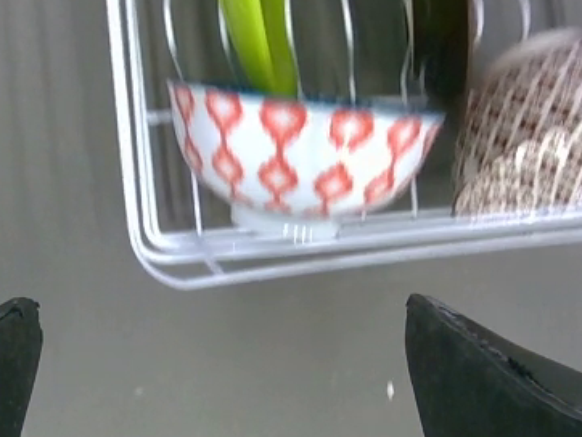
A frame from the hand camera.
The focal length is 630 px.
The length of the red-patterned bowl near <298, 166> is about 9.1 cm.
The direct distance between the beige patterned bowl near <577, 118> and the red-patterned bowl near <298, 166> works out to 12.9 cm.
